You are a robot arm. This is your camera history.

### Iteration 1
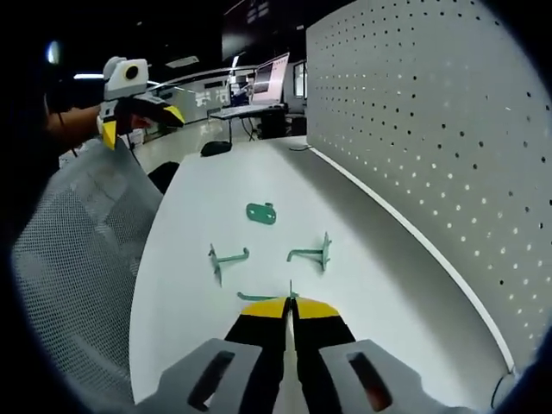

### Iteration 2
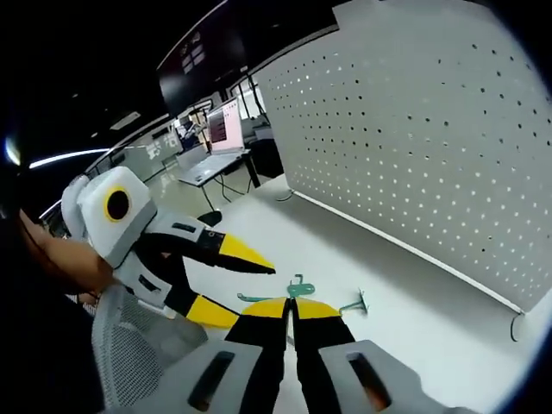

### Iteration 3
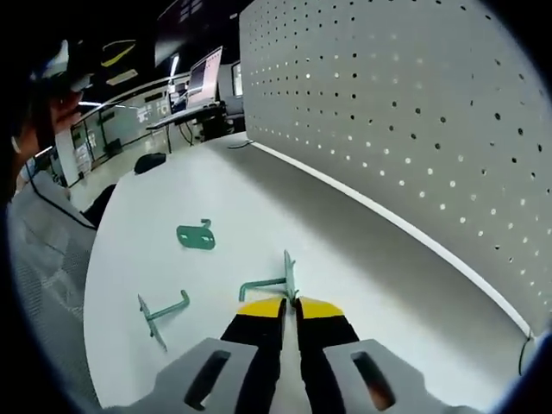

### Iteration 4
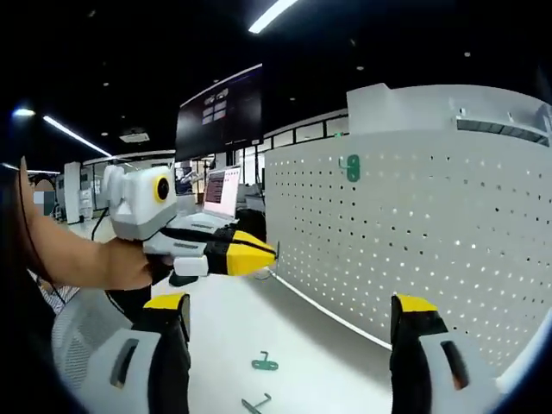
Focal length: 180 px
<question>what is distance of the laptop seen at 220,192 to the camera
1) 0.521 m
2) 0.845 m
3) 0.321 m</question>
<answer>2</answer>
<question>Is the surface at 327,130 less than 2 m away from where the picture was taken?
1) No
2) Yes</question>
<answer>1</answer>
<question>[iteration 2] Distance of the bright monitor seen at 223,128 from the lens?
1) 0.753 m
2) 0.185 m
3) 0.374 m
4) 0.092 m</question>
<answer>1</answer>
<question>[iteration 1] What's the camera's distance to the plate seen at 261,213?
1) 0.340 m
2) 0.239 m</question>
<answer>2</answer>
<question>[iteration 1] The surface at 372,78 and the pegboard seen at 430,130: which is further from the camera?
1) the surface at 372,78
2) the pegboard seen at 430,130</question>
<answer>1</answer>
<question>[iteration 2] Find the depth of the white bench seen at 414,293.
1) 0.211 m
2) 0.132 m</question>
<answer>1</answer>
